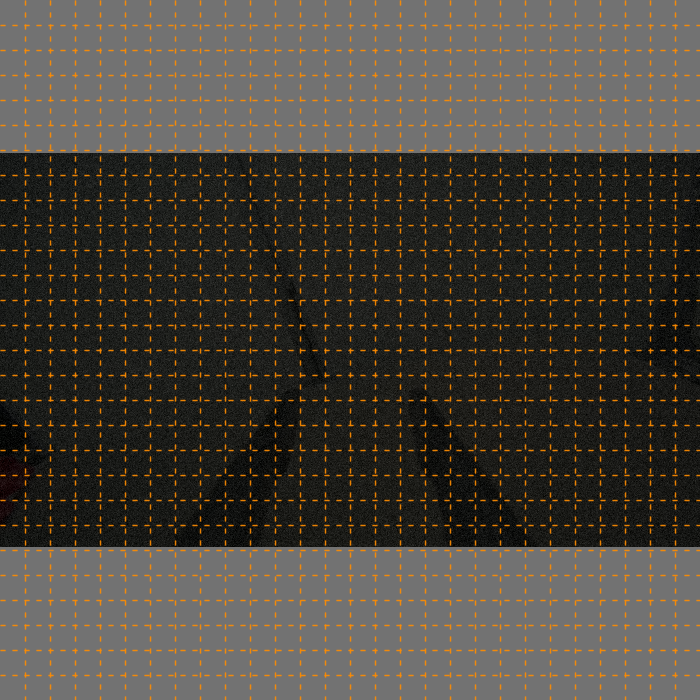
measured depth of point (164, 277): 67.5 cm
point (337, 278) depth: 67.9 cm
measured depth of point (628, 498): 17.6 cm
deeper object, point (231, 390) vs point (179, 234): point (231, 390)
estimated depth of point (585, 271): 66.7 cm
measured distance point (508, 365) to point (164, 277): 78.8 cm
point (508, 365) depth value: 36.2 cm
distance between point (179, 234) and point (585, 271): 101.8 cm
